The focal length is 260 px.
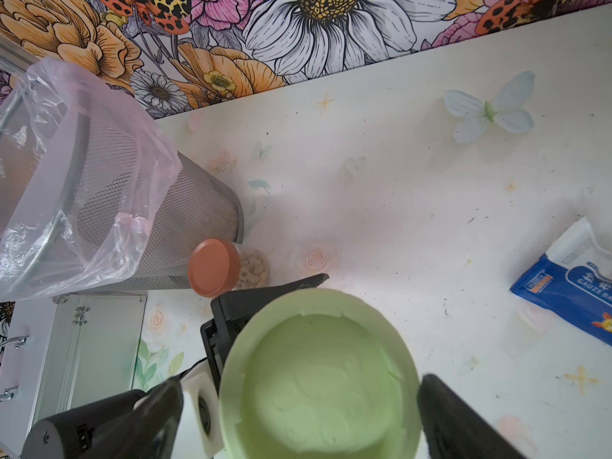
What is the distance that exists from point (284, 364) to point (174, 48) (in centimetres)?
56.6

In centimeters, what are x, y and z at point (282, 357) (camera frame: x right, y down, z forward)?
(-1.0, 4.9, 10.4)

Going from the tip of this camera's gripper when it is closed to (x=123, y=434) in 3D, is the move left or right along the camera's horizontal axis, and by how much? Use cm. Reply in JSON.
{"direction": "left", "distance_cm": 4.5}

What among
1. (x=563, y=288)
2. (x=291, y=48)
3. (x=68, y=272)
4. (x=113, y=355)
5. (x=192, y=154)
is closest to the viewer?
(x=68, y=272)

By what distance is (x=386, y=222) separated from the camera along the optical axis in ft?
1.279

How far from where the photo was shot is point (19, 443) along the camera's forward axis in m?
0.382

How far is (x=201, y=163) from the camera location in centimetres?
57.8

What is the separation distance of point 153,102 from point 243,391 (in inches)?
28.46

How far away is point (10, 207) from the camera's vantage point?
34.7 cm

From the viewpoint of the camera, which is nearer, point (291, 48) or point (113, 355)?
point (291, 48)

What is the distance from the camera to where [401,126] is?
41.1 centimetres

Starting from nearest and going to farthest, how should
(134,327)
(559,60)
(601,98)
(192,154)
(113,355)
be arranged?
(601,98), (559,60), (113,355), (134,327), (192,154)

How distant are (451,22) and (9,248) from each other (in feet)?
1.923

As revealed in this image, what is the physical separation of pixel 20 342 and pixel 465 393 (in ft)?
2.321

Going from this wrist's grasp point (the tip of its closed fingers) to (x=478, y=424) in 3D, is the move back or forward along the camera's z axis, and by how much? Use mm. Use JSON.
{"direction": "back", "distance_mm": 25}

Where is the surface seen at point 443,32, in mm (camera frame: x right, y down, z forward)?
(210, -280, 410)

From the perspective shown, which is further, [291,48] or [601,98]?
[291,48]

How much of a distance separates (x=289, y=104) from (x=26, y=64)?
1.779ft

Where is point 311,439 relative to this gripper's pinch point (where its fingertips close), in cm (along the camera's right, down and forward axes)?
(0.4, 2.4, 0.7)

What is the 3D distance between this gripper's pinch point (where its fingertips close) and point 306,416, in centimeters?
1.8

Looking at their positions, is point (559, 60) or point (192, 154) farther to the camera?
point (192, 154)

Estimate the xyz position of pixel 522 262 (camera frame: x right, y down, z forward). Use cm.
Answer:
(26.1, 3.8, 31.5)

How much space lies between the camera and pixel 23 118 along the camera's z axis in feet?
1.092

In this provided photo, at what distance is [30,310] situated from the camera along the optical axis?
442 mm

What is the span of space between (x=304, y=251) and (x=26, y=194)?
1.080ft

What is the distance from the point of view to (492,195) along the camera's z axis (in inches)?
13.49

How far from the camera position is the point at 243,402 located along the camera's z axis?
10.0 cm
